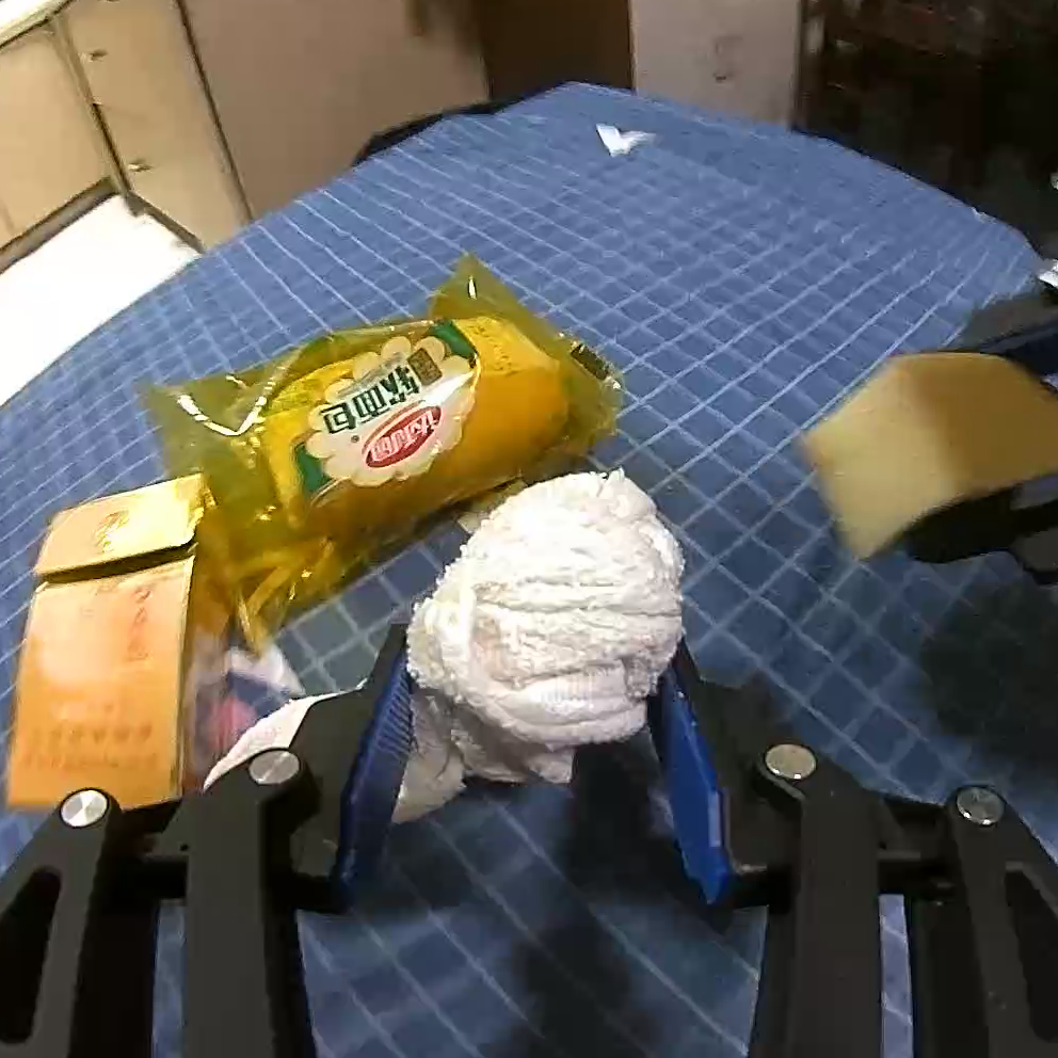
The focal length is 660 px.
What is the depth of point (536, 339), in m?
0.162
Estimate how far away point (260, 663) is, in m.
0.149
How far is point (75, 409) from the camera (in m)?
0.224
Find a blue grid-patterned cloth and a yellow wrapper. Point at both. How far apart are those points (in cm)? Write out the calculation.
Blue grid-patterned cloth: pixel (530, 995), depth ≈ 9.9 cm
Yellow wrapper: pixel (323, 451), depth ≈ 14.0 cm
Difference across the image ≈ 11.7 cm
Depth difference = 14.0 - 9.9 = 4.1 cm
Distance = √(difference across the image² + depth difference²) = √(11.7² + 4.1²) = 12.4 cm
